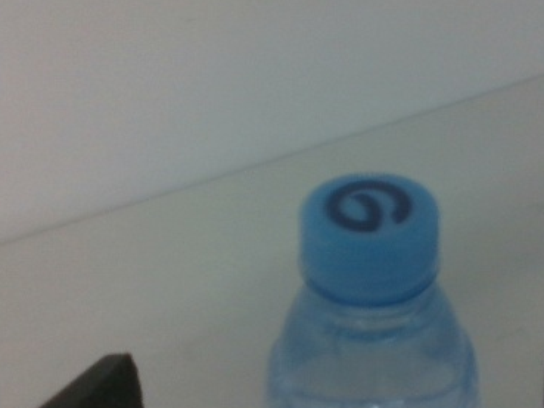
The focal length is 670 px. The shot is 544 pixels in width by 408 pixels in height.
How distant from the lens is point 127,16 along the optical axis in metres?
0.389

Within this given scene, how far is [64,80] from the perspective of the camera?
39.5 cm

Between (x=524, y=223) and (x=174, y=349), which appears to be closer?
(x=174, y=349)

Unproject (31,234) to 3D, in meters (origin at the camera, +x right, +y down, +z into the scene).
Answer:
(-0.152, 0.020, 0.440)

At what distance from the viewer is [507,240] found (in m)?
0.386

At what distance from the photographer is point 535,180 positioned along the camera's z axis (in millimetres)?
435

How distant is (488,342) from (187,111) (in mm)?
233

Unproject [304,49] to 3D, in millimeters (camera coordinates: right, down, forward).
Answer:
(21, -102, 441)

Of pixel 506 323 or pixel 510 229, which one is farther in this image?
pixel 510 229

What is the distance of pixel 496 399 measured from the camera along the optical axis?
0.966ft

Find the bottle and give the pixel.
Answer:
(369,402)

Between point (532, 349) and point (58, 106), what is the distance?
29.3 cm

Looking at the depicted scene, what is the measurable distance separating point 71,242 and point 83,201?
0.028 metres

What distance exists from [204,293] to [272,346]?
0.193 feet

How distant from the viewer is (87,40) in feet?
1.274

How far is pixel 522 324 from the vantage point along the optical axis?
32.9 centimetres

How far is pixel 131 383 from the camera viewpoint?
116 millimetres
